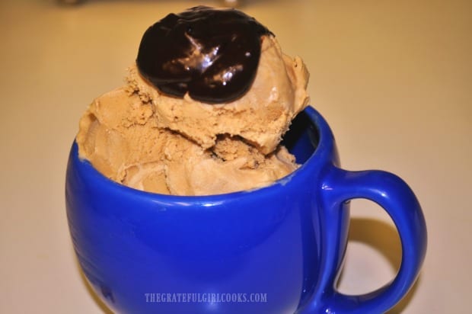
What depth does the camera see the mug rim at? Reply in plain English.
From where the picture was taken, the mug rim is about 31.2 cm away.

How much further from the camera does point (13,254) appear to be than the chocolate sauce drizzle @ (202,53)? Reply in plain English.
Point (13,254) is farther from the camera than the chocolate sauce drizzle @ (202,53) by 9.7 cm.

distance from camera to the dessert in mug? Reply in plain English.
Looking through the camera, the dessert in mug is about 32.6 cm away.

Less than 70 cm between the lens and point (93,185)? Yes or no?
Yes.

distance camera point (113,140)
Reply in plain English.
The distance between the lens and point (113,140) is 35.7 cm.

